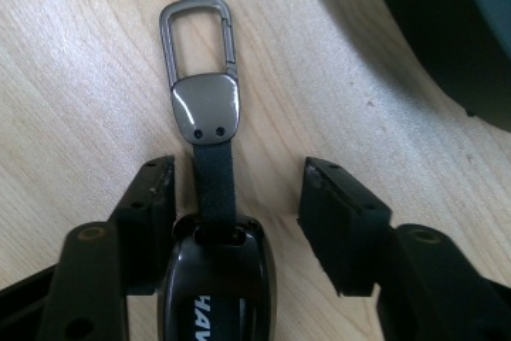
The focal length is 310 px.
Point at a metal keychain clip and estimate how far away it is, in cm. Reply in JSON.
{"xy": [205, 94], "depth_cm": 9.2}
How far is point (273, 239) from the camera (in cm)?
11.4
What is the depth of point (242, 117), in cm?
10.3
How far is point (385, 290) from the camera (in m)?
0.06
